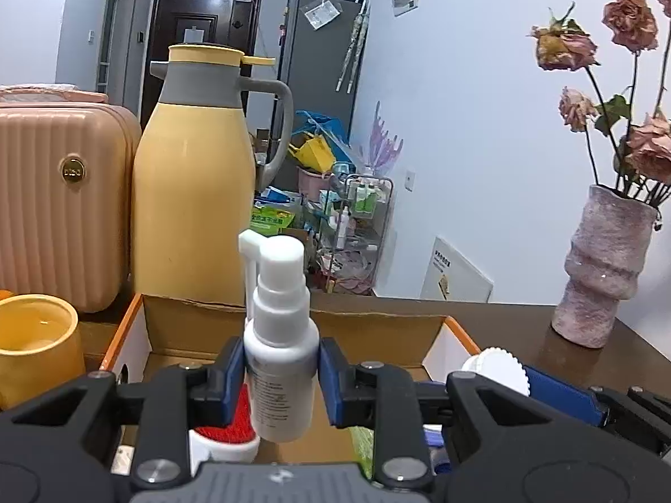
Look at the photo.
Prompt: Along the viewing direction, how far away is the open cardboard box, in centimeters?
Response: 41.3cm

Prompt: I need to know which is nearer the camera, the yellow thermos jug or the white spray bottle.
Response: the white spray bottle

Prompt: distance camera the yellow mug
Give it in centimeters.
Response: 26.7cm

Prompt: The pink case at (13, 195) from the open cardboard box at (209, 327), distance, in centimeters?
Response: 25.5cm

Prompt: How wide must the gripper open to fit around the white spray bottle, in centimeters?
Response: 2.5cm

